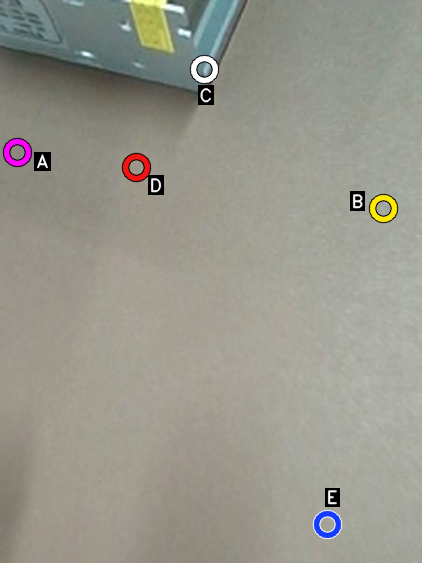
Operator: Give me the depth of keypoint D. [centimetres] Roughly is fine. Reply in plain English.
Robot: Keypoint D has a depth from the camera of 25 centimetres.
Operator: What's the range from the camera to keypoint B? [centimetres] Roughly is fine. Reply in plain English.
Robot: The camera sees keypoint B at a depth of 23 centimetres.
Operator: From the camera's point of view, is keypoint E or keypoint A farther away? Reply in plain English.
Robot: Between keypoint A and keypoint E, the one lying at greater depth is keypoint A.
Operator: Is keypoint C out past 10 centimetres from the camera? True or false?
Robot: True
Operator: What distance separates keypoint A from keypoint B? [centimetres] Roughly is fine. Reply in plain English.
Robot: The segment joining keypoint A and keypoint B has a length of 11 centimetres.
